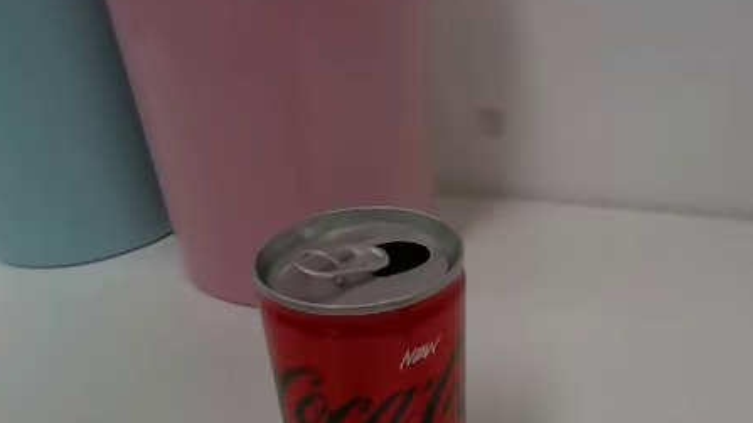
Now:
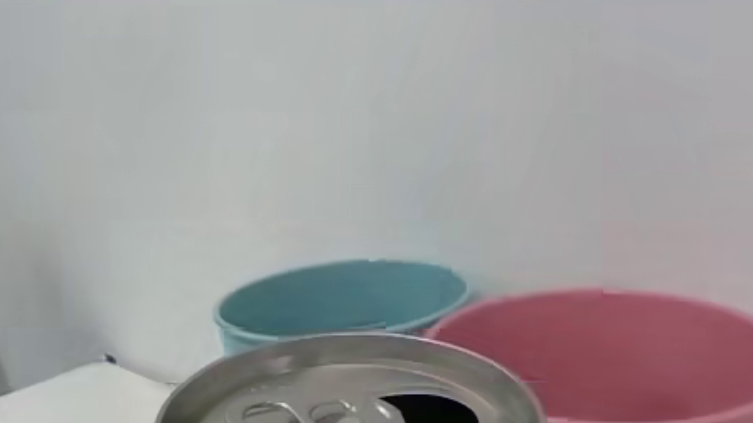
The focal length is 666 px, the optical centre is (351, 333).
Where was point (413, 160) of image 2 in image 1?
out of view
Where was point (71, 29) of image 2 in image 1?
out of view
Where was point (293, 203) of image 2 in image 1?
out of view
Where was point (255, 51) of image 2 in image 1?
out of view
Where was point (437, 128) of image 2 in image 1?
out of view
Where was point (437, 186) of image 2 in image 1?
out of view
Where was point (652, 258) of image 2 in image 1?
out of view
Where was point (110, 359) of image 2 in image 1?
out of view
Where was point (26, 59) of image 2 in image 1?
out of view
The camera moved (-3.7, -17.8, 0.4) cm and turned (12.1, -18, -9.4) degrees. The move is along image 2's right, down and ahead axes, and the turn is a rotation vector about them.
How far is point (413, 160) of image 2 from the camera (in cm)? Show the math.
In image 1: out of view, so can't triangulate
Depth by eye ≈ 46.9 cm
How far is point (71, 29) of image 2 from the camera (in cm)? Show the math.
In image 1: out of view, so can't triangulate
Depth by eye ≈ 75.7 cm
